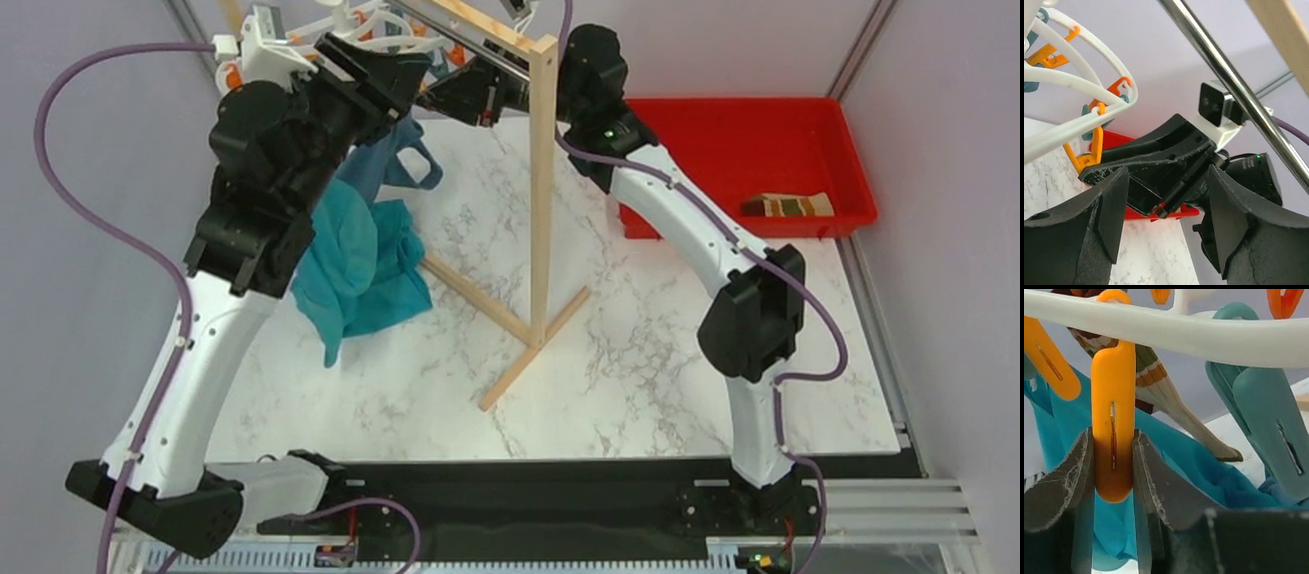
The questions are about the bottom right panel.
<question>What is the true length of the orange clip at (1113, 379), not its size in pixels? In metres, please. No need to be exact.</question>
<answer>approximately 0.05m</answer>
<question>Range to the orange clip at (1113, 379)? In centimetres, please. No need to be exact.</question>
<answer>approximately 13cm</answer>
